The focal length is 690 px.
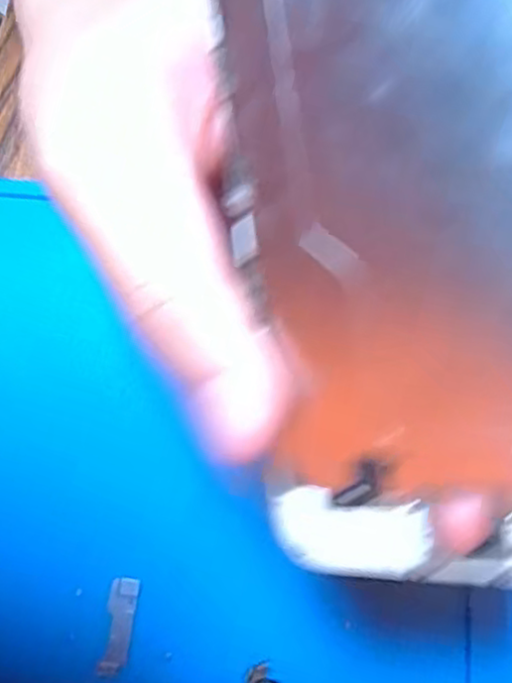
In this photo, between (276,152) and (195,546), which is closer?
(276,152)

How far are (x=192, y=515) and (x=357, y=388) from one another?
0.116 meters

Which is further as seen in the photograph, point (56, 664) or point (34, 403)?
point (34, 403)

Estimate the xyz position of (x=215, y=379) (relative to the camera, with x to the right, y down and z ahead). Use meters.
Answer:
(-0.006, 0.006, 0.115)

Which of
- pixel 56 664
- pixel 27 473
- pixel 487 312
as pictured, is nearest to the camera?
pixel 487 312

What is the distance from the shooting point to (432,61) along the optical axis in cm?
9.9

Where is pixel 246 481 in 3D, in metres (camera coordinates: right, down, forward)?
(-0.002, 0.041, 0.213)

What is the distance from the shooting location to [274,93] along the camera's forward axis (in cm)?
10.9

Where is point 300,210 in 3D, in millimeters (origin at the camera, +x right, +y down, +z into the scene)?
(7, -22, 112)

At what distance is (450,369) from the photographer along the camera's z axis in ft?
0.356

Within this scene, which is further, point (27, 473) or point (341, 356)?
point (27, 473)

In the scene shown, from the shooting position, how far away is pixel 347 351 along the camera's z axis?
114 mm

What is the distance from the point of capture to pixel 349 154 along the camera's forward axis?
108 millimetres

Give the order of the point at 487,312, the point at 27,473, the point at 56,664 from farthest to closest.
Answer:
1. the point at 27,473
2. the point at 56,664
3. the point at 487,312

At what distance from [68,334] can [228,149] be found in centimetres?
13.5

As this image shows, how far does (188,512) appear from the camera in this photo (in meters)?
0.215

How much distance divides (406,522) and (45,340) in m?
0.157

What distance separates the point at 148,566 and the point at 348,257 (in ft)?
0.448

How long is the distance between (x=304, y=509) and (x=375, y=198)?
2.17 inches

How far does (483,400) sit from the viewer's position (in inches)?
4.22

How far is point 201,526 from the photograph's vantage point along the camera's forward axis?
213 millimetres

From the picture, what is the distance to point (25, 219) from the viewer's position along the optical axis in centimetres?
24.1
